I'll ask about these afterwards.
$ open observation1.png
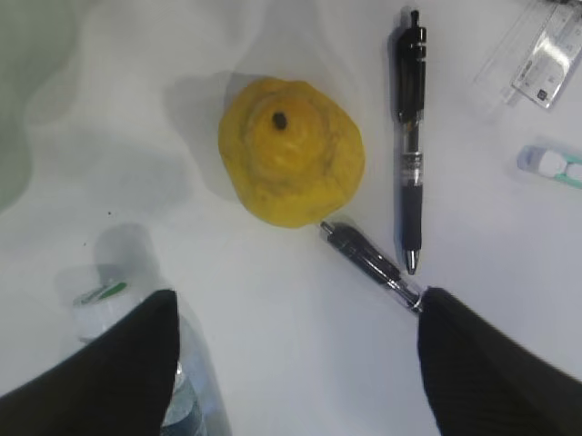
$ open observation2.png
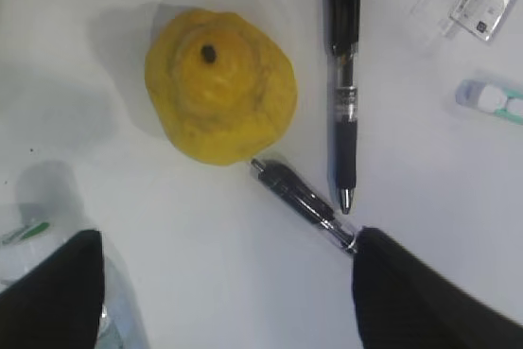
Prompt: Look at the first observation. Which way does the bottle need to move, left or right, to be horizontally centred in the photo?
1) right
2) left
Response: 1

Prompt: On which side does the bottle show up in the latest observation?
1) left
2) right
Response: 1

